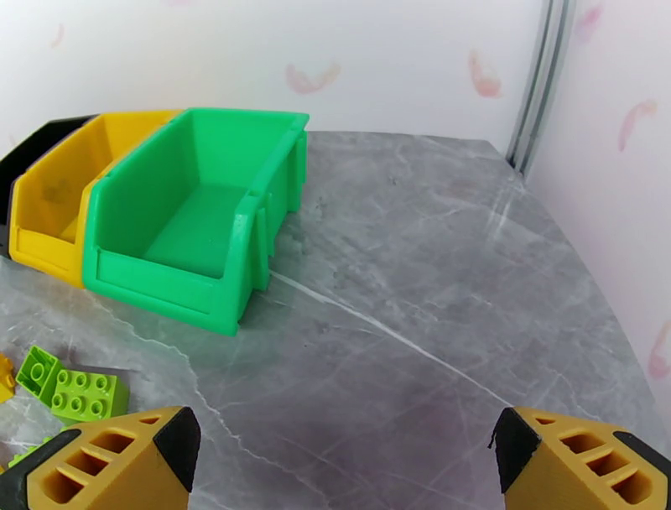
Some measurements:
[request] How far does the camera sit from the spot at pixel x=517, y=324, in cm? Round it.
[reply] 23
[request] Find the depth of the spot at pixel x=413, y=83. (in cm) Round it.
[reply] 40
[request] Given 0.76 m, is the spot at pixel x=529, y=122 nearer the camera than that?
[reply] Yes
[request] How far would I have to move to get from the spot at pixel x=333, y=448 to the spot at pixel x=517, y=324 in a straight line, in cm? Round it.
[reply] 16
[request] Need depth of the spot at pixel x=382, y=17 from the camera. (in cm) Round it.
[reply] 34
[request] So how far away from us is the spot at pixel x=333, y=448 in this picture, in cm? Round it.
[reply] 17
